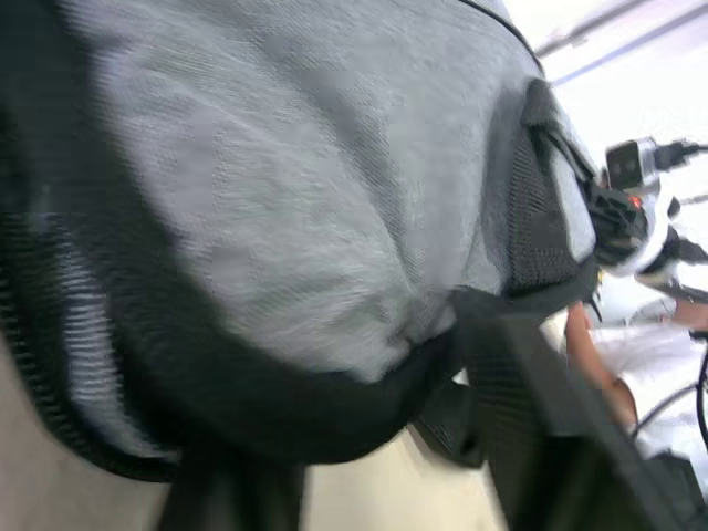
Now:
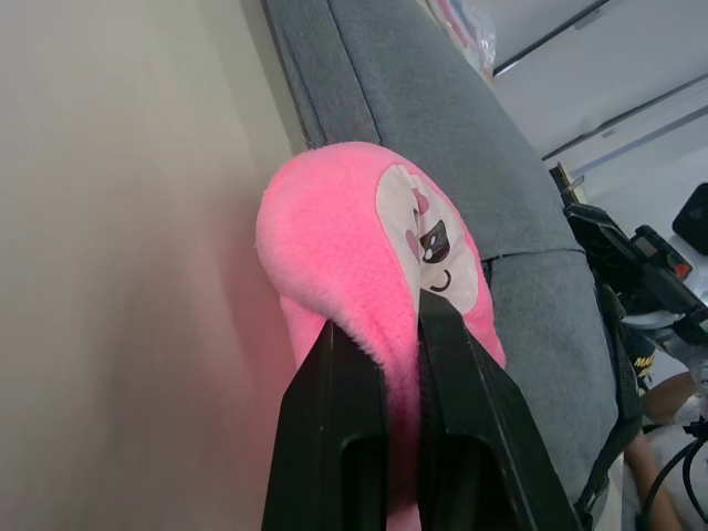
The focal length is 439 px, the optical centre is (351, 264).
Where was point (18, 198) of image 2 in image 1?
out of view
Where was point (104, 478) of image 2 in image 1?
out of view
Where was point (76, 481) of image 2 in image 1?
out of view
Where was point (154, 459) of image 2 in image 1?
out of view
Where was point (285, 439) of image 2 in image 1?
on the gripper
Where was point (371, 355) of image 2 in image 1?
moved
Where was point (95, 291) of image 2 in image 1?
out of view
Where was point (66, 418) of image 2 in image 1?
out of view
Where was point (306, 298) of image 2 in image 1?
moved
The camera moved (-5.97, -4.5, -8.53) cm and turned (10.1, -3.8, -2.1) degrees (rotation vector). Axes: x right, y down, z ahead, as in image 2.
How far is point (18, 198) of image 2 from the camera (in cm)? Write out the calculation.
In image 1: out of view, so can't triangulate
Depth ≈ 8.9 cm
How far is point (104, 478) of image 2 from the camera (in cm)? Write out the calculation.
In image 1: out of view, so can't triangulate
Depth ≈ 8.0 cm
